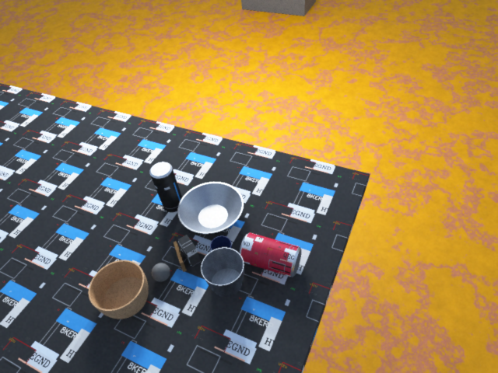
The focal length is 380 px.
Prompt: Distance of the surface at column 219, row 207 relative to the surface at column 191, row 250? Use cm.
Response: 17.8 centimeters

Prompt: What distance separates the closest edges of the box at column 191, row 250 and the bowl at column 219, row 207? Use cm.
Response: 2.2 centimeters

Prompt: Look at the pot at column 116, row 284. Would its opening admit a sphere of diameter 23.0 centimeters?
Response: no

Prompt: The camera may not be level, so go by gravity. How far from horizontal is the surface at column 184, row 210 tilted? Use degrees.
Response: 45°

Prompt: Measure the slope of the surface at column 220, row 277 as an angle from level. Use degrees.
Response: 0°

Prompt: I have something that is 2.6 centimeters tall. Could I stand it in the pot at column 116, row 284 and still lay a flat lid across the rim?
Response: yes

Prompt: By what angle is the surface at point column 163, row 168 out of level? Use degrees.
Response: 0°

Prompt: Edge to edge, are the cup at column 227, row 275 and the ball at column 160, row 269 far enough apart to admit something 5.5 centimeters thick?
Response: yes

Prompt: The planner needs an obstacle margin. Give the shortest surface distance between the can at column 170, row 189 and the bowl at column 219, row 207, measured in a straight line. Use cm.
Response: 0.8 centimeters

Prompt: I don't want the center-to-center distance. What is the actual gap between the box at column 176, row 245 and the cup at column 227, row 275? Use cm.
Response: 5.7 centimeters

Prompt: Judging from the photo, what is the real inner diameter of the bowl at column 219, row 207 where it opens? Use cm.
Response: 15.3 centimeters

